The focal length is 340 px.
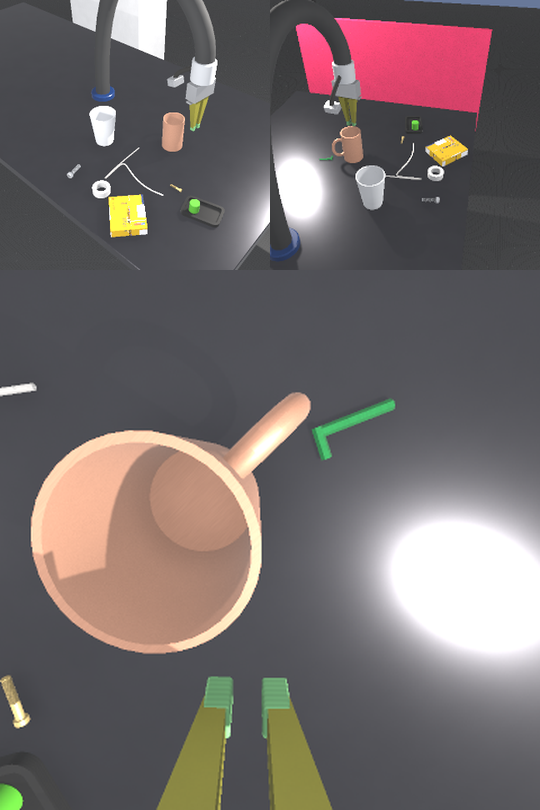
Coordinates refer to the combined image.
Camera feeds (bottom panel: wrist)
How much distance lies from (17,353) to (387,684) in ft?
0.988

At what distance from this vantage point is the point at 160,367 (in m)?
0.184

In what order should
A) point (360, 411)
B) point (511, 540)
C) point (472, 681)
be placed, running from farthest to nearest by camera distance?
1. point (472, 681)
2. point (511, 540)
3. point (360, 411)

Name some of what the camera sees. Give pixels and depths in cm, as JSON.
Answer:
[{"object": "bolt", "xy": [15, 702], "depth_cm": 22.6}, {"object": "hex key", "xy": [347, 422], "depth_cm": 19.1}, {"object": "mug", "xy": [156, 532], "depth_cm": 19.5}]

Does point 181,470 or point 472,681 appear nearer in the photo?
point 181,470

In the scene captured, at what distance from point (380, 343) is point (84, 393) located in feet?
0.535

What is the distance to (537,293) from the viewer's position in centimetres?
18.4

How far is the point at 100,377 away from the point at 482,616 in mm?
273

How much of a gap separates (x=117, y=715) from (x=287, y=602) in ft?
0.484

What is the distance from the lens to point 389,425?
19.7cm

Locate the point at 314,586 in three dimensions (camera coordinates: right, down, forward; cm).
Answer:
(2.8, 3.0, 22.0)

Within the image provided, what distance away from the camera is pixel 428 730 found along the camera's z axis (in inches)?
9.85

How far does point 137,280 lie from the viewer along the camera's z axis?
17.4 cm

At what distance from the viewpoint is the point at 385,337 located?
18.6cm

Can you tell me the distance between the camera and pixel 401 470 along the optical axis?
20.4 cm

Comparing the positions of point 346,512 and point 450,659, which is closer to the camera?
point 346,512

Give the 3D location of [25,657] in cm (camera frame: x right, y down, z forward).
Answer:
(-16.6, 8.0, 22.5)

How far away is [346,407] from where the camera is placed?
194 millimetres
